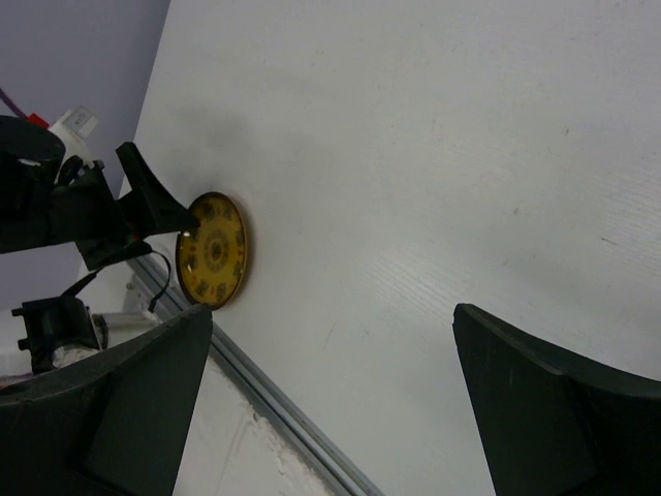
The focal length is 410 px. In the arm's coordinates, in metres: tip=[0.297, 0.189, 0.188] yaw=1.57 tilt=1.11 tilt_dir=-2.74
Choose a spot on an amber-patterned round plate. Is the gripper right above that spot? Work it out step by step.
Amber-patterned round plate: at (212, 252)
Going straight down, the gripper lands at: (497, 306)
Gap right in the image ≈ -0.350 m
Gap up in the image ≈ 0.071 m
Image right, in the arm's axes = (cos(yaw), sin(yaw)) = (cos(1.57), sin(1.57)) = (0.001, 1.000)
Image up, in the arm's axes = (-sin(yaw), cos(yaw)) = (-1.000, 0.001)
Move = gap right * image right + gap up * image up = -0.350 * (0.001, 1.000) + 0.071 * (-1.000, 0.001) = (-0.071, -0.350) m
New position = tip + move = (0.297, 0.189) + (-0.071, -0.350) = (0.226, -0.161) m
Length of the move = sqrt((-0.071)^2 + (-0.350)^2) = 0.357 m
Lined up (within 0.02 m)? 0.357 >= 0.02, so no
